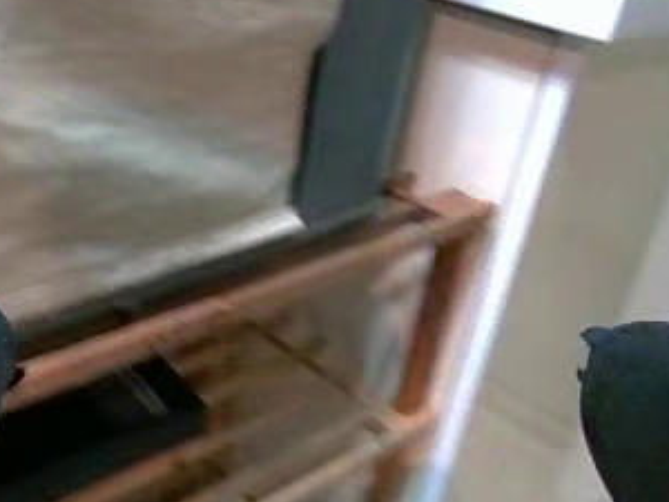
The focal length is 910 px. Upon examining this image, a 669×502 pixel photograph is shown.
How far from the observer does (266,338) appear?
0.777m

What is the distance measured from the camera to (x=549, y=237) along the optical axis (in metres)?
0.685

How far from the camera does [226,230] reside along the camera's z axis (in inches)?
17.72

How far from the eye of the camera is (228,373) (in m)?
0.745

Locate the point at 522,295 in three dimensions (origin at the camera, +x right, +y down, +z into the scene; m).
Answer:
(0.140, 0.034, 0.699)

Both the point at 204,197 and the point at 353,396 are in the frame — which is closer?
the point at 204,197

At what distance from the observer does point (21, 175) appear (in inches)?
13.50

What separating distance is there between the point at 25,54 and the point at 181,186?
10.8cm

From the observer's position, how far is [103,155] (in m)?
0.370

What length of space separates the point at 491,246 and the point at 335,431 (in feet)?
0.611

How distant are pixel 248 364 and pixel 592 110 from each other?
13.18 inches

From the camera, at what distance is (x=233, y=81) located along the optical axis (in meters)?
0.412

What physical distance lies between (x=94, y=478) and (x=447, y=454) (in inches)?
12.21

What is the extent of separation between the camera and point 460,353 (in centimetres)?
70.3

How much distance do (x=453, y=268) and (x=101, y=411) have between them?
10.62 inches

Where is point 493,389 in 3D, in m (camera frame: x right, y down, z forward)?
(0.127, 0.113, 0.748)

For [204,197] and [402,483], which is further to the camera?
[402,483]

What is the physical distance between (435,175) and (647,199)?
0.242 m

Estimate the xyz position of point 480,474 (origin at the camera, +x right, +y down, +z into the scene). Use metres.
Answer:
(0.127, 0.197, 0.811)

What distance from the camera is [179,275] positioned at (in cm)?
43.9
